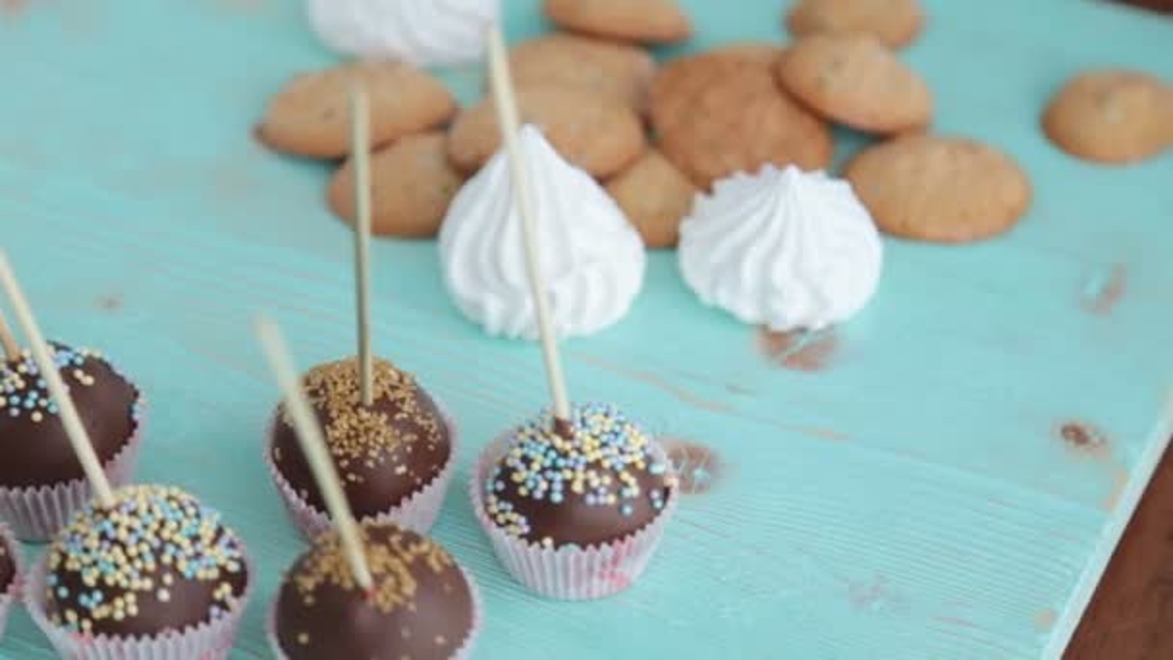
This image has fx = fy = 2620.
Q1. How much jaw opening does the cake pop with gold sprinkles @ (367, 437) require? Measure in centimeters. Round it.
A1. Approx. 4 cm

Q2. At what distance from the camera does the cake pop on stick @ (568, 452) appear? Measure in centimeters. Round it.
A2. Approx. 58 cm

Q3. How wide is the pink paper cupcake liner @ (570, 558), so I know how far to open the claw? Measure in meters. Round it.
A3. Approx. 0.04 m

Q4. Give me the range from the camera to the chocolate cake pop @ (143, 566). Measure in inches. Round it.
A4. Approx. 22 in

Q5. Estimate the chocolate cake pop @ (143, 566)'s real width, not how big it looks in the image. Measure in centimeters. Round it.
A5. Approx. 4 cm

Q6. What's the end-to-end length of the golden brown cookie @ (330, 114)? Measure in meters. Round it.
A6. Approx. 0.05 m

